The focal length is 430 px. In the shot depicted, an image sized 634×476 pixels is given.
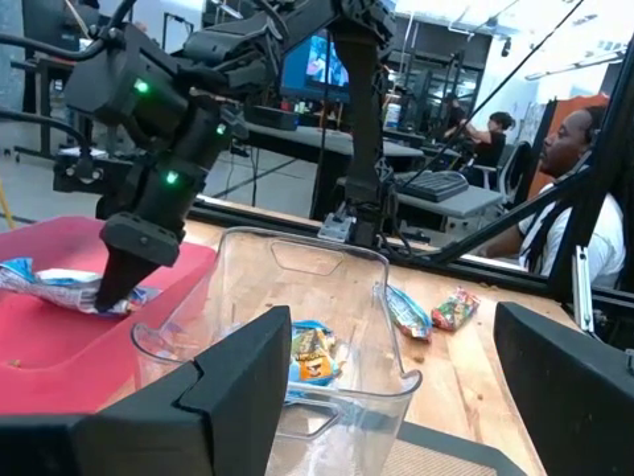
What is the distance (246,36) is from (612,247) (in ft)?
3.925

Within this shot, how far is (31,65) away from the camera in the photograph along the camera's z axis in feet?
12.086

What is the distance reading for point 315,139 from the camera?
123.5cm

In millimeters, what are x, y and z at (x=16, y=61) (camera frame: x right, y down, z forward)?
(-2460, -1449, 3712)

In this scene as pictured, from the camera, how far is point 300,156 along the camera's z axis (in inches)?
47.21

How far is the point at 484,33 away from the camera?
14.595 ft

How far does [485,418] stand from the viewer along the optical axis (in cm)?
38.0

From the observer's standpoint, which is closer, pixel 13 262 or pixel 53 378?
pixel 53 378

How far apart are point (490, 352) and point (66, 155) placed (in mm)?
485

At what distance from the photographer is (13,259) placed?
414mm

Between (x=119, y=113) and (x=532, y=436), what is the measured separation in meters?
0.326

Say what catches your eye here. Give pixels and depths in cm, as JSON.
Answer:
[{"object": "person", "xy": [605, 238], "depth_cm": 114.0}, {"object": "bar", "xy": [45, 280], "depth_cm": 42.0}]

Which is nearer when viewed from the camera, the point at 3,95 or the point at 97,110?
the point at 97,110

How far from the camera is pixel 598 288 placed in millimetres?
767

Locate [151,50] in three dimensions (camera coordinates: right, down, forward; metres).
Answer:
(-0.126, -0.143, 0.339)

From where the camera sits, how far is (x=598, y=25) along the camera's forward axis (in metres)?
4.194

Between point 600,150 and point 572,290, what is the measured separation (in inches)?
9.51

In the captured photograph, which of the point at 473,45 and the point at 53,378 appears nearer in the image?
the point at 53,378
